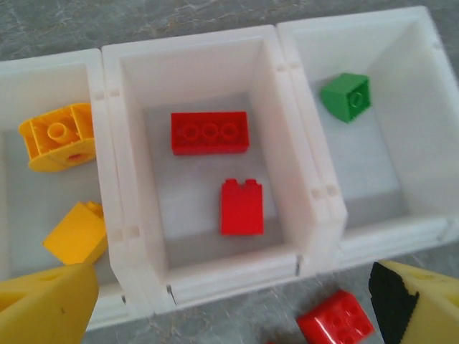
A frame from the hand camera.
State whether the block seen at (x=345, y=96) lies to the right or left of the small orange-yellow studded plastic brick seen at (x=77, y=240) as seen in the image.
right
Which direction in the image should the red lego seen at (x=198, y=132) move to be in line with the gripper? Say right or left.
right
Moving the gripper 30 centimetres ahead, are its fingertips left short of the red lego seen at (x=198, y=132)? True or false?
False
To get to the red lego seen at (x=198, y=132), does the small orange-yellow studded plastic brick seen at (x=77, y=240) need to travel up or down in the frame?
up
